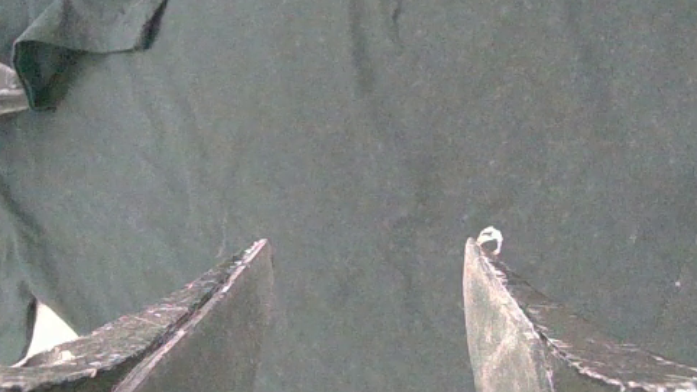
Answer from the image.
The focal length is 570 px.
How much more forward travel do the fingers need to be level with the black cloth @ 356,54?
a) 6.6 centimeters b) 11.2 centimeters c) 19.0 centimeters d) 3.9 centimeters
c
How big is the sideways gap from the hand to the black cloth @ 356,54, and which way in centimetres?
left: 1.3 centimeters
